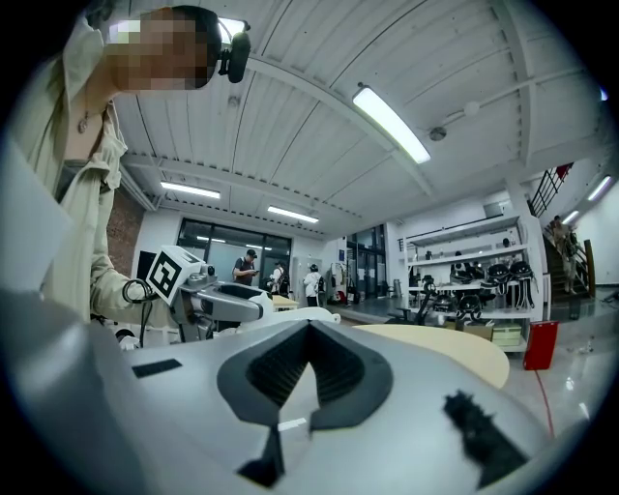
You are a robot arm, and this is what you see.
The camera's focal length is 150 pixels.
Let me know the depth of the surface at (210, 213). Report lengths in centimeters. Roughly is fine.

360 centimeters

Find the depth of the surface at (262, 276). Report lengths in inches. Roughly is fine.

169 inches

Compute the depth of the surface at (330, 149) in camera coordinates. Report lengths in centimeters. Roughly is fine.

182 centimeters

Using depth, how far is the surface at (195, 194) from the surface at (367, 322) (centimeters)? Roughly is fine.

524 centimeters

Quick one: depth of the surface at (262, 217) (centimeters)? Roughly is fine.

410 centimeters

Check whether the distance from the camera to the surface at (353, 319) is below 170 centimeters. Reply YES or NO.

NO

